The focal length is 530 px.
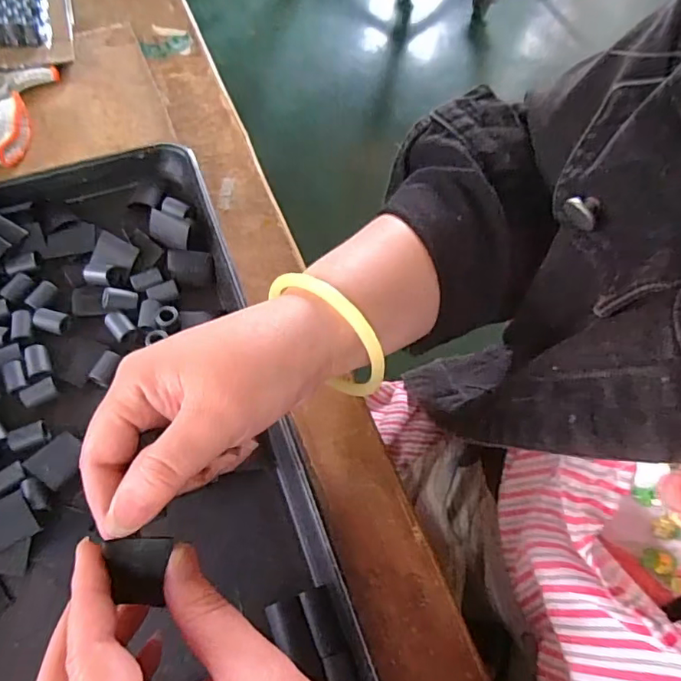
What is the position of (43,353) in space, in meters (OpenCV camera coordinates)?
(-0.190, 0.009, 0.326)

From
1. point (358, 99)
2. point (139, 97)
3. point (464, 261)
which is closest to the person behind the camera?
point (464, 261)

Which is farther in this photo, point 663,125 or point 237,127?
point 237,127

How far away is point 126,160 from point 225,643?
345 mm

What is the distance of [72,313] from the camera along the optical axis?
1.127 feet

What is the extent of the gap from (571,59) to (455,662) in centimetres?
197.3

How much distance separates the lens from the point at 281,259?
0.40 metres

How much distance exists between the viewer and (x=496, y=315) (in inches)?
12.25

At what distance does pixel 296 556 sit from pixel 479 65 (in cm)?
177.9

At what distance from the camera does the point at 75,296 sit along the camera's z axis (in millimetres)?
349

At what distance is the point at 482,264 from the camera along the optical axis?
0.970 ft

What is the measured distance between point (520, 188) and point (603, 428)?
0.448 ft

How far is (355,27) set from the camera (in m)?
1.74

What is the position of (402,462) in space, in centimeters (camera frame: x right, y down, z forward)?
(4.9, 10.0, 43.0)

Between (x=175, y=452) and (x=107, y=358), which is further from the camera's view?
(x=107, y=358)

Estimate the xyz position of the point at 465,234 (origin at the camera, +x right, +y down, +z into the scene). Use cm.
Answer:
(6.4, -5.5, 28.3)

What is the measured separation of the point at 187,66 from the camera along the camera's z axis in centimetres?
49.9

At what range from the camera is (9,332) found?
0.33 m

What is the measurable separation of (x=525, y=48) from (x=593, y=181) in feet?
6.04

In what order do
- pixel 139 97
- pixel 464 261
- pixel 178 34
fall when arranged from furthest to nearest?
pixel 178 34, pixel 139 97, pixel 464 261

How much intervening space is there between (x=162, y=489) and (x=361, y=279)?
0.12 m

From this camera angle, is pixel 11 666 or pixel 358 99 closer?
pixel 11 666

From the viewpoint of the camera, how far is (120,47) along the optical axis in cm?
48.4
